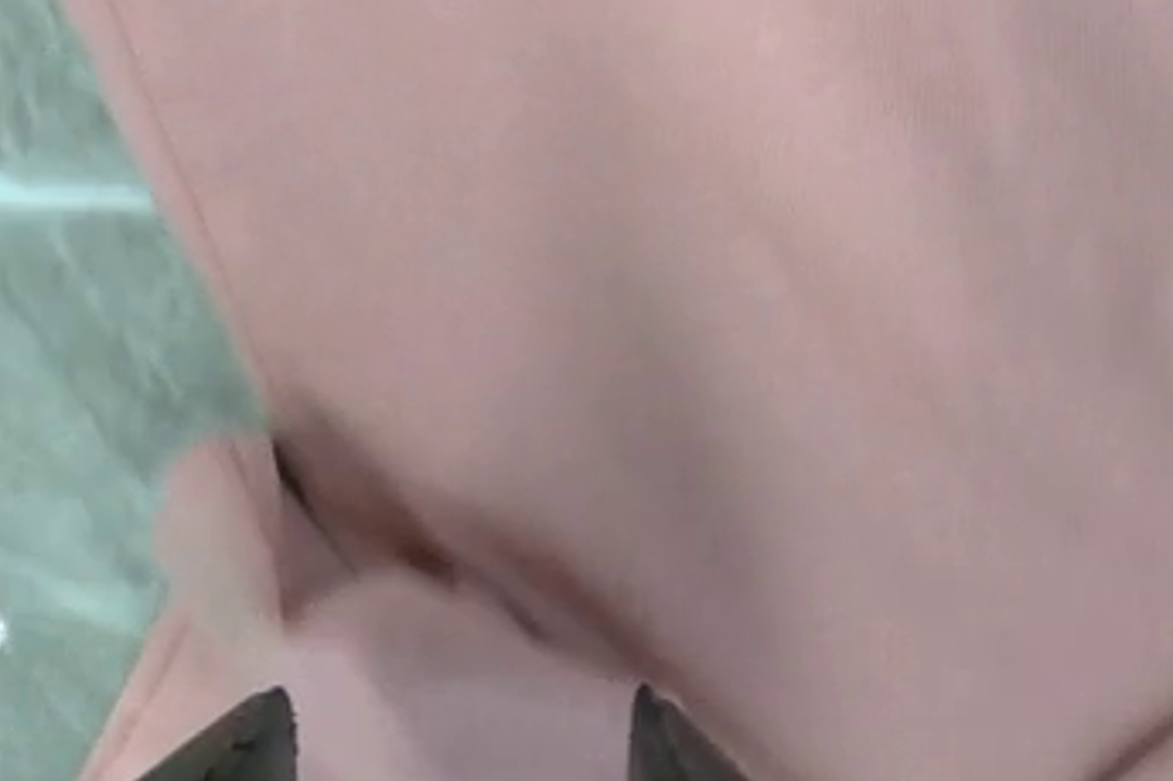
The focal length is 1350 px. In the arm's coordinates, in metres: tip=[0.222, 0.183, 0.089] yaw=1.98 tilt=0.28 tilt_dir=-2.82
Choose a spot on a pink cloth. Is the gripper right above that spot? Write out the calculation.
Pink cloth: at (775, 206)
Going straight down, the gripper lands at: (463, 404)
Offset right in the image ≈ 0.046 m
Offset up in the image ≈ 0.032 m
Image right, in the arm's axes = (cos(yaw), sin(yaw)) = (cos(1.98), sin(1.98)) = (-0.398, 0.917)
Image up, in the arm's axes = (-sin(yaw), cos(yaw)) = (-0.917, -0.398)
Move = offset right * image right + offset up * image up = 0.046 * (-0.398, 0.917) + 0.032 * (-0.917, -0.398) = (-0.048, 0.029) m
Target = tip + move = (0.222, 0.183) + (-0.048, 0.029) = (0.174, 0.212) m
Length of the move = sqrt((-0.048)^2 + 0.029^2) = 0.056 m
Lined up (within 0.02 m)? 0.056 >= 0.02, so no
